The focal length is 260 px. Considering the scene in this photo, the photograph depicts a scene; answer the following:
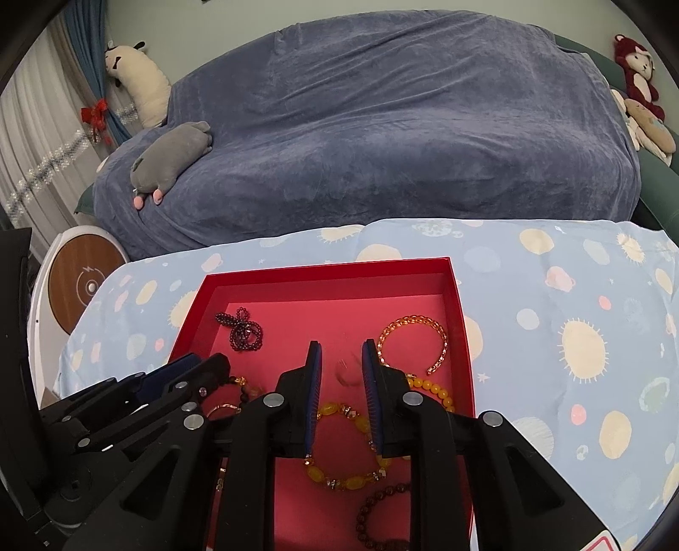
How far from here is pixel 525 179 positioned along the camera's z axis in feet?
1.853

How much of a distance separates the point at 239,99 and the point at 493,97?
1.090 meters

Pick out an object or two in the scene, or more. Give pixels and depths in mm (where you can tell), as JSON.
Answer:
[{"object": "yellow bead bracelet", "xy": [344, 445]}, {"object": "amber bangle", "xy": [414, 339]}, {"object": "blurred earring", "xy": [348, 373], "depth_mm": 209}]

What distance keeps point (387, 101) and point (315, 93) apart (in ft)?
0.950

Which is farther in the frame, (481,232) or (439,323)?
(481,232)

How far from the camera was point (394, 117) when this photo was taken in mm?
716

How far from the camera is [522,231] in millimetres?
267

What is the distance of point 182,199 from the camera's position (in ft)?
2.543

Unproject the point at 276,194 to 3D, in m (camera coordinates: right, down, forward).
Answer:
(-0.186, -0.263, 0.714)

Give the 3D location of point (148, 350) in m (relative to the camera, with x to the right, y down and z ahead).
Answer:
(-0.254, 0.086, 0.272)

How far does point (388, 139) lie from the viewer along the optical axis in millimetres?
630

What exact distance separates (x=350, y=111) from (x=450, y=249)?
31.94 inches

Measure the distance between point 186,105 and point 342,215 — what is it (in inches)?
46.24

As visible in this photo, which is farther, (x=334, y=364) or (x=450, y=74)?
(x=450, y=74)

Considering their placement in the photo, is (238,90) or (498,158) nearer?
(498,158)

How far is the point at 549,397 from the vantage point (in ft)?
0.486

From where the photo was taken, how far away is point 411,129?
0.640 m

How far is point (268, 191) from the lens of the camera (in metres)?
0.714
